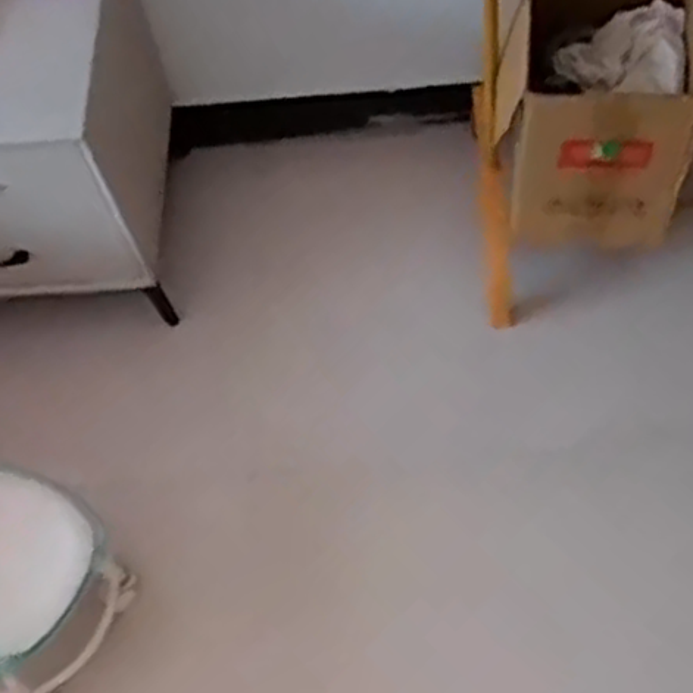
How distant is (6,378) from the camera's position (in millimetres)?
1553

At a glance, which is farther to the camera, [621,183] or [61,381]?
[61,381]

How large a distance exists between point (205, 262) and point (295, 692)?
2.389 ft

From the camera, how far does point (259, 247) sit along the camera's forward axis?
1.695 metres

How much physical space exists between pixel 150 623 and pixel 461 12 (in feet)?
3.371

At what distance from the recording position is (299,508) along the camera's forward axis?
1423mm

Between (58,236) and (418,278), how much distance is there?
61.0cm

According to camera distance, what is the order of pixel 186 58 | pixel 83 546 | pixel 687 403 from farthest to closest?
pixel 687 403, pixel 186 58, pixel 83 546

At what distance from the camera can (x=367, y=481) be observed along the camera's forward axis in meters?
1.458

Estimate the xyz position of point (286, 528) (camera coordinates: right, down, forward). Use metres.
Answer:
(-0.089, 0.270, 1.420)

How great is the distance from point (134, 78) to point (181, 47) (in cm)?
21.0

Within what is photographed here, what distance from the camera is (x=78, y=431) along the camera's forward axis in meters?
1.562

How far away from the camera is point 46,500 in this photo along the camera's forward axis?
4.183 feet

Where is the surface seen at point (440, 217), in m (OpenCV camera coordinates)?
(0.166, -0.222, 1.732)

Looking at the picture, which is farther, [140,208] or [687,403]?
[687,403]

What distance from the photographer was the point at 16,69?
4.481 feet

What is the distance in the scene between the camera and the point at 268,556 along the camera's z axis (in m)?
1.421

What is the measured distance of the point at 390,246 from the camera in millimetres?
1720

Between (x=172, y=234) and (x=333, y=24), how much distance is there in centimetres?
43.2

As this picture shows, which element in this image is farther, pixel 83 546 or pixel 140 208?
pixel 140 208

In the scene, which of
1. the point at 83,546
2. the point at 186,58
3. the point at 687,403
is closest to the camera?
the point at 83,546

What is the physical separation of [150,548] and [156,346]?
1.231ft

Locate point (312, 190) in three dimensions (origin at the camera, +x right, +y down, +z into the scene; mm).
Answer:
(-56, -262, 1709)
